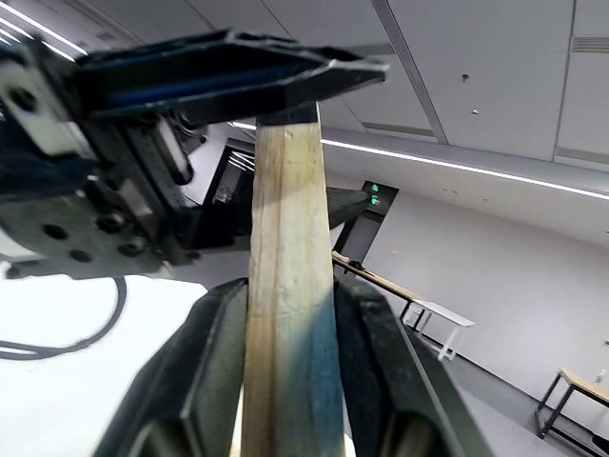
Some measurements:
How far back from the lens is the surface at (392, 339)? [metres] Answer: 0.06 m.
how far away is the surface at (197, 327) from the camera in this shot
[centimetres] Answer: 7 cm.
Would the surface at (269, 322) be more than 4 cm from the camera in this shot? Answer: Yes.
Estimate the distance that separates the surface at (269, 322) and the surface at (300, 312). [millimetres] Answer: 9 mm.
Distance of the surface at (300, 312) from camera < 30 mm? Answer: No.
